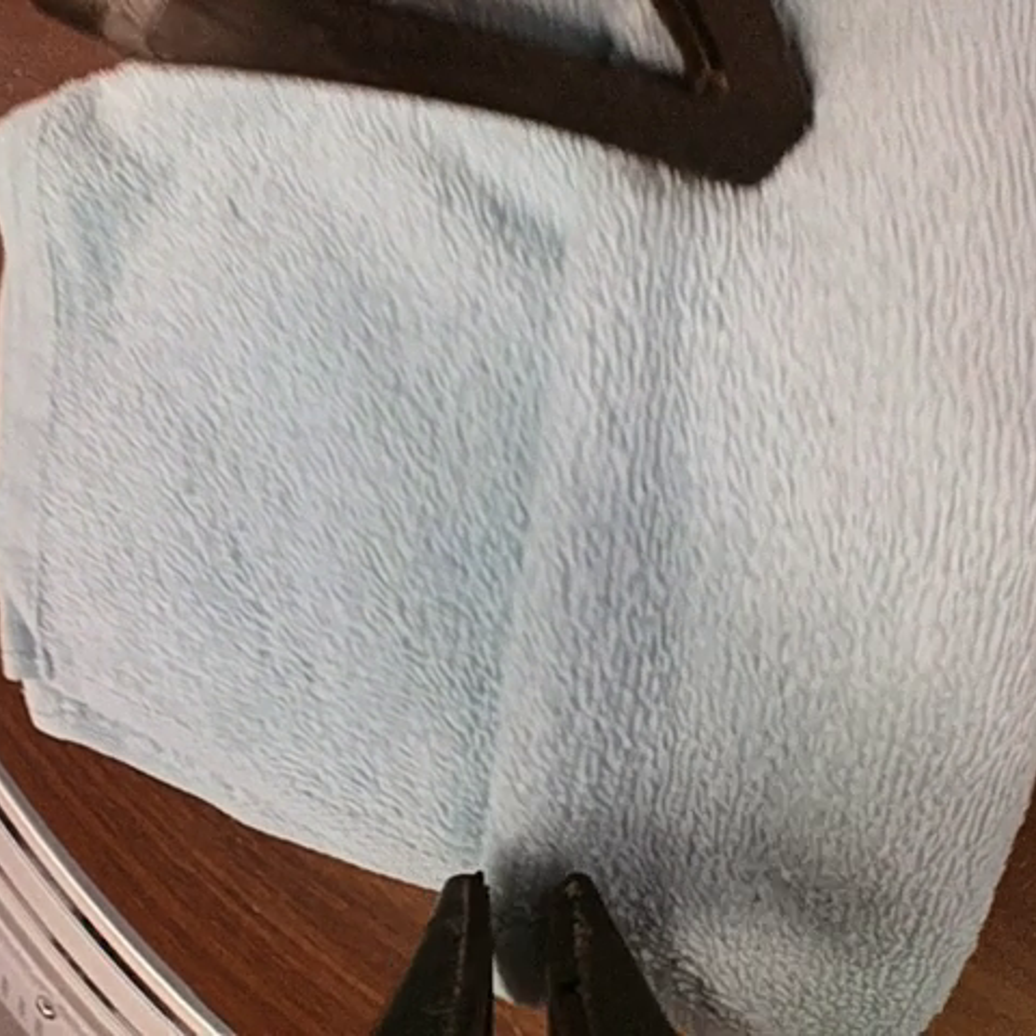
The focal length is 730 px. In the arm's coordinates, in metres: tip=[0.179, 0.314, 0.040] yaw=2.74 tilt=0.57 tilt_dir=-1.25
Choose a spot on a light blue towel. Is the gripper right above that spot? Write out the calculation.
Light blue towel: pixel (512, 501)
Where the gripper would land: (549, 869)
Error right in the image ≈ -0.005 m
Error up in the image ≈ 0.056 m
Image right, in the arm's axes = (cos(yaw), sin(yaw)) = (cos(2.74), sin(2.74)) = (-0.920, 0.391)
Image up, in the arm's axes = (-sin(yaw), cos(yaw)) = (-0.391, -0.920)
Move = error right × image right + error up × image up = -0.005 × (-0.920, 0.391) + 0.056 × (-0.391, -0.920) = (-0.017, -0.053) m
Target = tip + move = (0.179, 0.314) + (-0.017, -0.053) = (0.162, 0.261) m
Length of the move = √((-0.017)² + (-0.053)²) = 0.056 m
Lined up (within 0.02 m)? 0.056 ≥ 0.02, so no
